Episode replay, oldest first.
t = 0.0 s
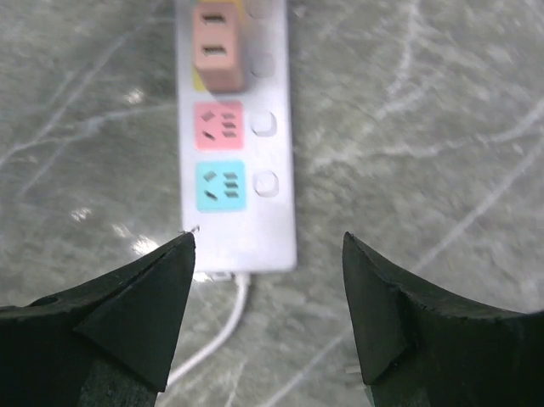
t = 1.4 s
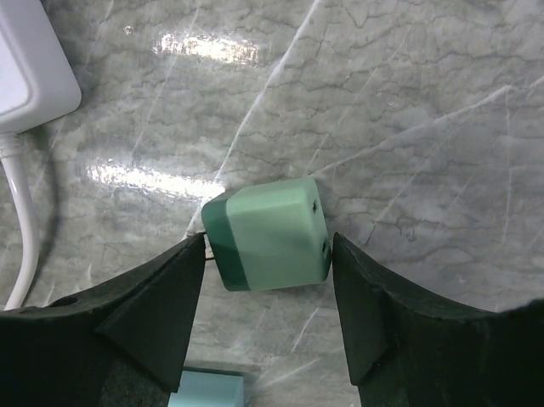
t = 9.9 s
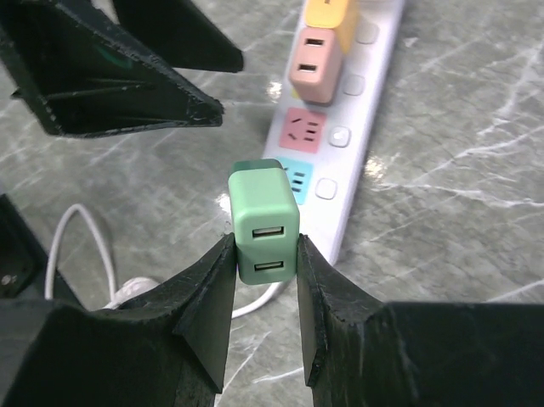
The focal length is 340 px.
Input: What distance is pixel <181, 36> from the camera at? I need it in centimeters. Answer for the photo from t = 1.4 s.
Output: ~14.0 cm.
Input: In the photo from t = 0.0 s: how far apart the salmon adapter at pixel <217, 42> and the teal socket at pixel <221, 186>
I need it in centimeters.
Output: ~9.1 cm.
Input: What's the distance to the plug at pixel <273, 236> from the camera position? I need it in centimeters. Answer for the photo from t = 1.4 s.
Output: ~12.9 cm.
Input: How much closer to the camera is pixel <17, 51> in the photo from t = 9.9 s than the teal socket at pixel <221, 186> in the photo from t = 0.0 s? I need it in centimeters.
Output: 9.4 cm.
